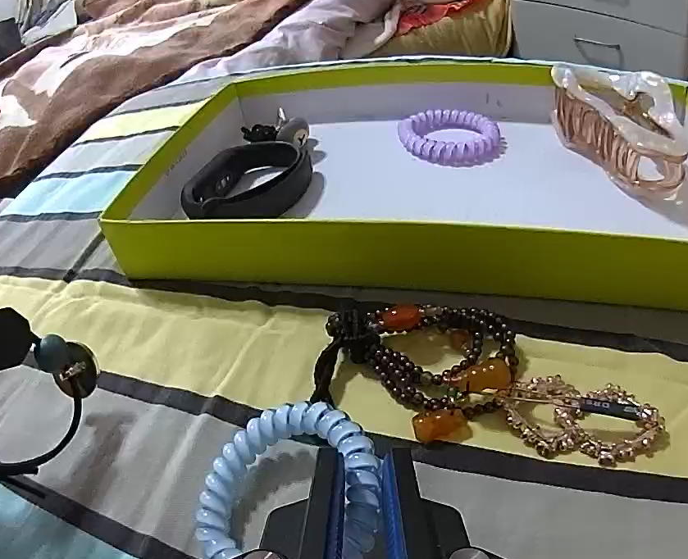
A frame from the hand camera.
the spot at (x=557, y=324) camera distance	6.3in
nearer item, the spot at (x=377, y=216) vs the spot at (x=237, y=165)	the spot at (x=377, y=216)
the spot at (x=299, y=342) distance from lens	6.8in
